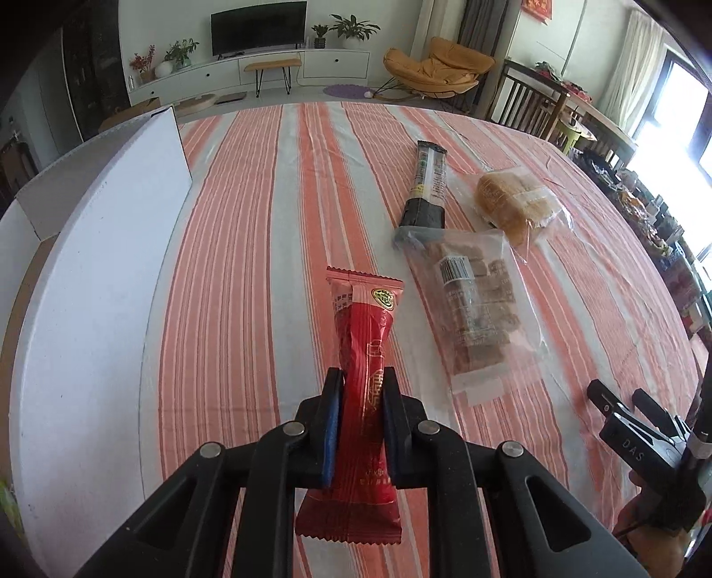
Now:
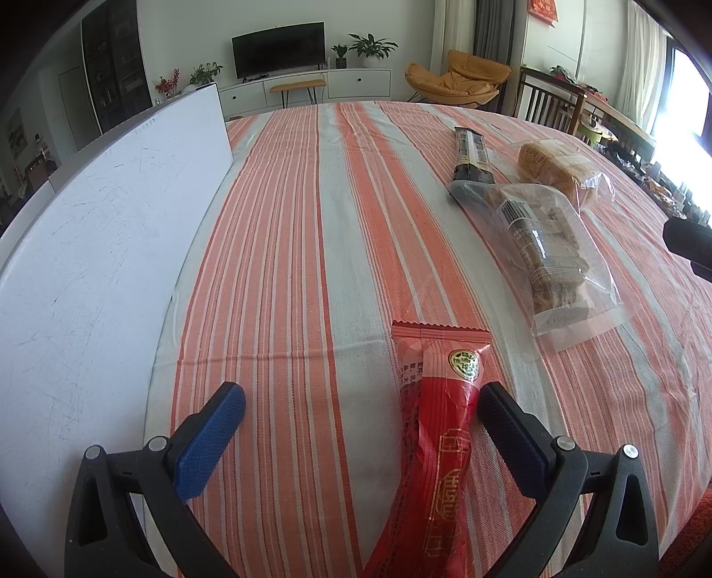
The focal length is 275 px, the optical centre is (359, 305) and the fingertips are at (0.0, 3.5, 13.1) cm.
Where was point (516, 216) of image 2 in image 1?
[452, 276]
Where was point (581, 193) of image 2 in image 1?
[536, 230]
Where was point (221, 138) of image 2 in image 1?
[177, 166]
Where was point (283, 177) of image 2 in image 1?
[237, 210]
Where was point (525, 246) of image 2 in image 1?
[455, 309]
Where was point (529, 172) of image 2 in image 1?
[483, 207]
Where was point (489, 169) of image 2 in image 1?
[442, 201]
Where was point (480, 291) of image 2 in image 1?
[406, 346]
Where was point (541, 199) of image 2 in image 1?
[484, 251]
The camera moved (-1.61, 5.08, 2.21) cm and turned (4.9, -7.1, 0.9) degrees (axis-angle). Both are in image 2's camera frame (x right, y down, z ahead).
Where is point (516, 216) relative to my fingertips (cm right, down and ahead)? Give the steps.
Match in image 1: (452, 276)
Lens distortion: too large to triangulate
Depth by eye ≈ 14.5 cm
Right of the camera ≈ 9.8 cm
Down from the camera ≈ -5.6 cm
From the fingertips = (right, down, depth) - fingertips = (9.8, -5.6, 14.5) - (0.0, 3.5, 13.1) = (9.8, -9.1, 1.4) cm
Would the fingertips close on that exact spot? no
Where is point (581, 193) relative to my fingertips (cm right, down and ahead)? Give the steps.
Match in image 1: (536, 230)
Lens distortion: too large to triangulate
Depth by eye ≈ 17.2 cm
Right of the camera ≈ 20.2 cm
Down from the camera ≈ -10.2 cm
From the fingertips = (right, down, depth) - fingertips = (20.2, -10.2, 17.2) - (0.0, 3.5, 13.1) = (20.2, -13.7, 4.1) cm
Would the fingertips close on that exact spot? no
